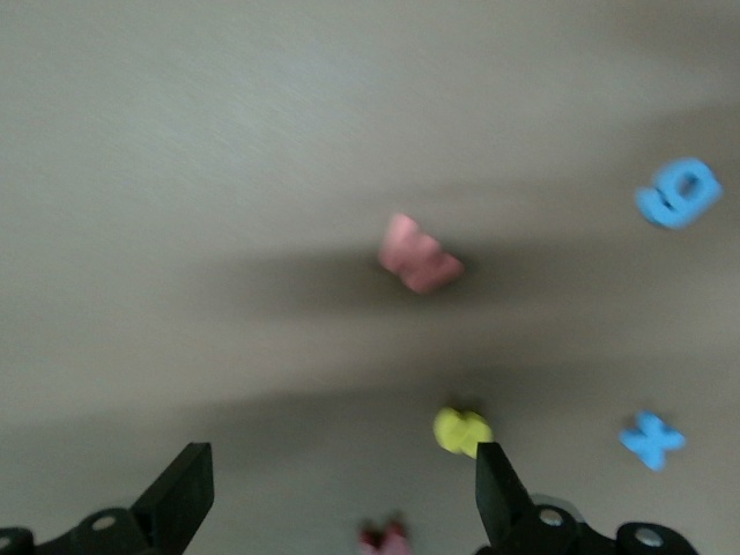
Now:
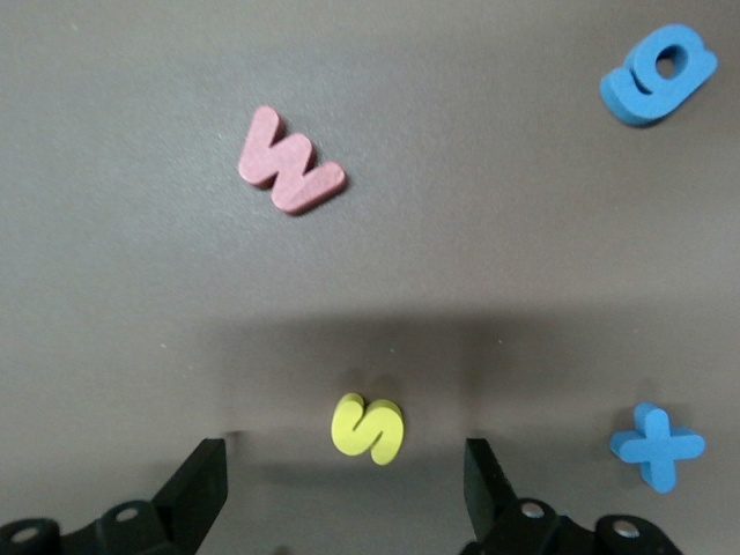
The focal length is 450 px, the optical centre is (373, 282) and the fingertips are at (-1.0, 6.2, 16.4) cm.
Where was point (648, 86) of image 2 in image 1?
[673, 205]
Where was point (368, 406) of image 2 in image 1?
[461, 416]
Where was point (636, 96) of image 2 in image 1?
[664, 212]
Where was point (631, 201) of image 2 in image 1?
[654, 281]
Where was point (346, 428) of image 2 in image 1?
[447, 432]
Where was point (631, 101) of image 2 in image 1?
[661, 215]
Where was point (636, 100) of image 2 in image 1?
[664, 214]
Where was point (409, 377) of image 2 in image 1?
[491, 398]
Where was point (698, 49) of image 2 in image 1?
[709, 179]
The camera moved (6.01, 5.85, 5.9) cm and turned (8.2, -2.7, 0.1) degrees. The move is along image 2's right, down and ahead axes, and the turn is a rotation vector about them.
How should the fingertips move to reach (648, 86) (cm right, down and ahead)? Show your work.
In image 1: (673, 205)
Lens distortion: small
With the camera's turn undone = (673, 205) rotated by (-8.2, 2.7, -0.1) degrees = (700, 268)
Disparity in y = 268 − 86 = 182 px
Pixels from centre = 268 − 282 = -14 px
Depth = (focal length × move down − pixels from centre × move ahead) / disparity = (450 × 5.85 − (-14) × 5.9) / 182 = (2632.5 − (-82.6)) / 182 = 2715.1 / 182 = 14.9 cm
Right of the camera = (x − centre x) × depth / focal length = (648 − 373) × 14.9 / 450 = 9.1 cm
Down from the camera = (y − centre y) × depth / focal length = (86 − 282) × 14.9 / 450 = -6.5 cm
Offset = (right, down, depth) − fingertips = (9.1, -6.5, 14.9) − (-1.0, 6.2, 16.4) = (10.1, -12.7, -1.5) cm
Between the fingers? no
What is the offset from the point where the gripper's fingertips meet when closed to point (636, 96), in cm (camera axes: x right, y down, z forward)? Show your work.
In image 1: (664, 212)
Lens distortion: small
With the camera's turn undone = (664, 212) rotated by (-8.2, 2.7, -0.1) degrees = (691, 275)
Disparity in y = 275 − 96 = 179 px
Pixels from centre = 275 − 282 = -7 px
Depth = (focal length × move down − pixels from centre × move ahead) / disparity = (450 × 5.85 − (-7) × 5.9) / 179 = (2632.5 − (-41.3)) / 179 = 2673.8 / 179 = 14.9 cm
Right of the camera = (x − centre x) × depth / focal length = (636 − 373) × 14.9 / 450 = 8.7 cm
Down from the camera = (y − centre y) × depth / focal length = (96 − 282) × 14.9 / 450 = -6.2 cm
Offset = (right, down, depth) − fingertips = (8.7, -6.2, 14.9) − (-1.0, 6.2, 16.4) = (9.7, -12.4, -1.5) cm
Between the fingers? no
